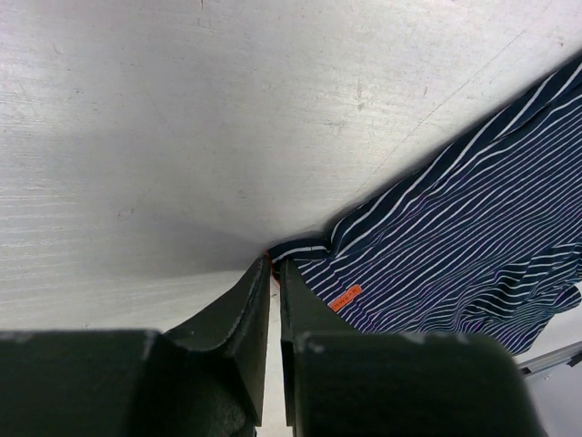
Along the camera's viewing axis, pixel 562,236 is 24 centimetres out.
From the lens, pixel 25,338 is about 3 centimetres away.
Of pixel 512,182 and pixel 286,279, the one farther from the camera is pixel 512,182.
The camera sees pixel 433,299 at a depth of 23 centimetres.
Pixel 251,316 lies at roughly 9 centimetres from the camera.
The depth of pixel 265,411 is 28 centimetres.
